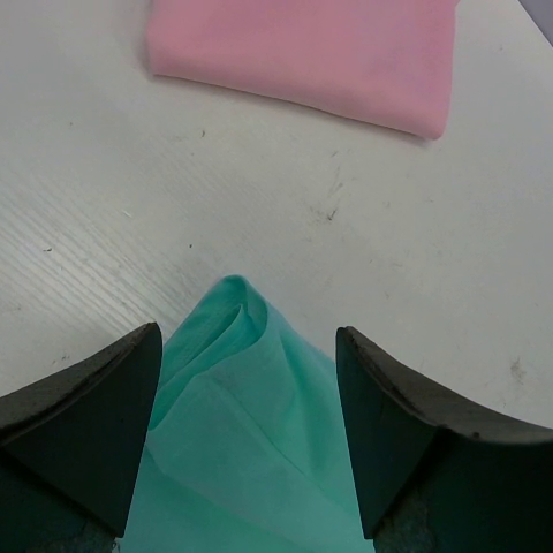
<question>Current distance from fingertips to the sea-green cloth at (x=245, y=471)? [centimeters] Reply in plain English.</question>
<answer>I'd put it at 12 cm.</answer>
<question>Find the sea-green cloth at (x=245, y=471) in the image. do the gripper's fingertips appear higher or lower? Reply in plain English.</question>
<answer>The gripper's fingertips are higher in the image.</answer>
